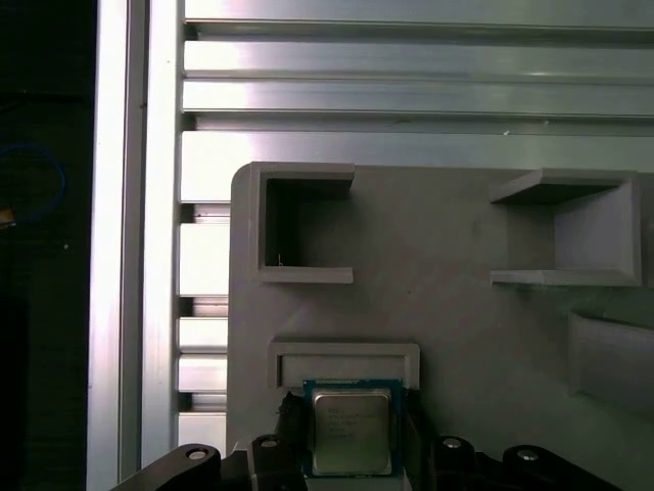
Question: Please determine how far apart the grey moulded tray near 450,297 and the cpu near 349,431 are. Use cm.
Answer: 6.6 cm

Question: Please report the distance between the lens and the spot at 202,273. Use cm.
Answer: 17.1 cm

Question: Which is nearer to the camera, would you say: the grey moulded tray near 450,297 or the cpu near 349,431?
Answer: the cpu

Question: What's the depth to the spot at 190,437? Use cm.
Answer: 16.9 cm

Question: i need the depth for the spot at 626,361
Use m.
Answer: 0.139 m

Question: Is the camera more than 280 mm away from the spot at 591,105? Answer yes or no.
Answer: no

